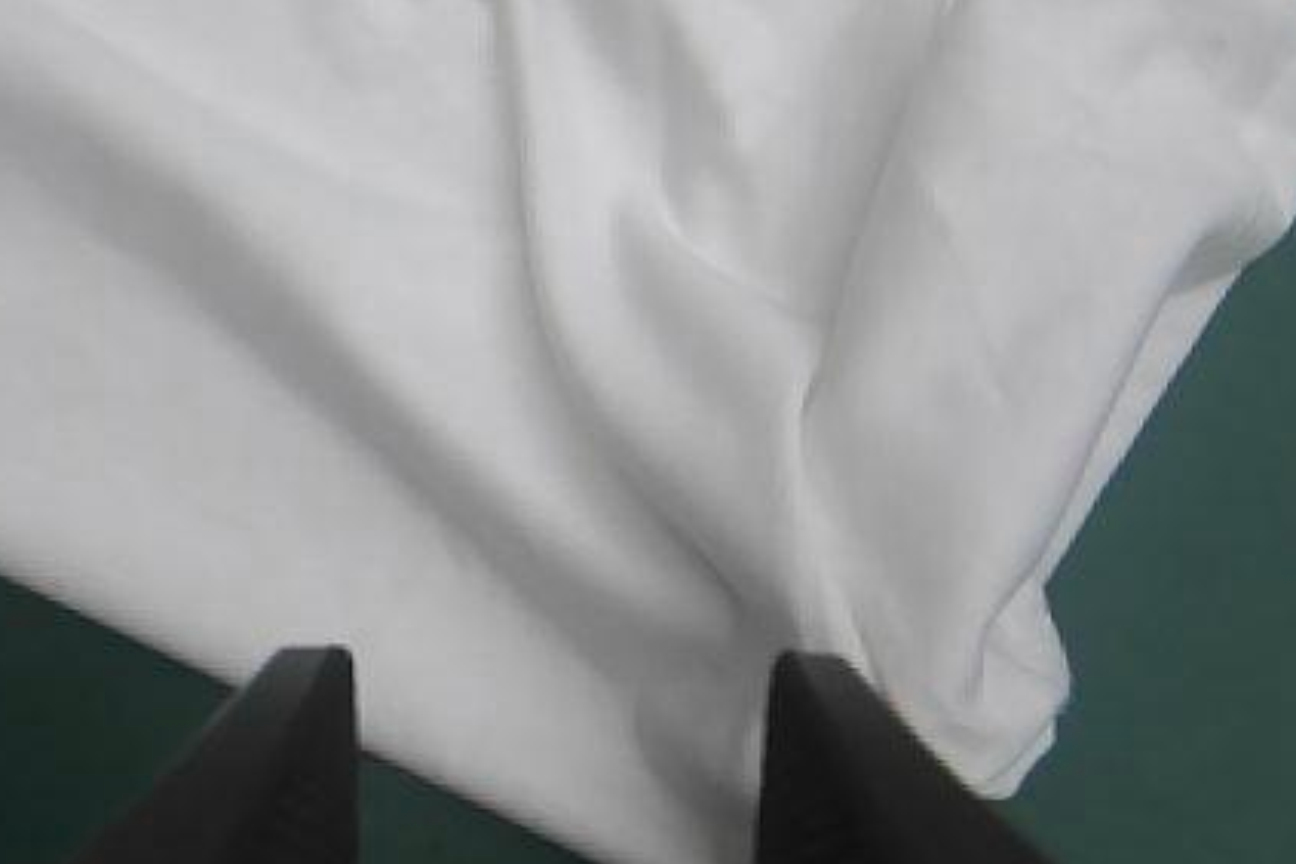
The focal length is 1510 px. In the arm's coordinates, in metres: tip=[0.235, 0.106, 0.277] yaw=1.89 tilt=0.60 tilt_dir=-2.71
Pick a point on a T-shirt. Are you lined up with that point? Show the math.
T-shirt: pixel (568, 203)
Going straight down, the gripper lands at: (612, 734)
Offset right in the picture ~ -0.010 m
Offset up in the picture ~ 0.112 m
Picture right, in the arm's axes = (cos(yaw), sin(yaw)) = (cos(1.89), sin(1.89)) = (-0.314, 0.949)
Picture up, in the arm's axes = (-sin(yaw), cos(yaw)) = (-0.949, -0.314)
Move = offset right * picture right + offset up * picture up = -0.010 * (-0.314, 0.949) + 0.112 * (-0.949, -0.314) = (-0.103, -0.045) m
Goal = tip + move = (0.235, 0.106) + (-0.103, -0.045) = (0.132, 0.061) m
Length of the move = sqrt((-0.103)**2 + (-0.045)**2) = 0.112 m
Lined up (within 0.02 m)? 0.112 >= 0.02, so no
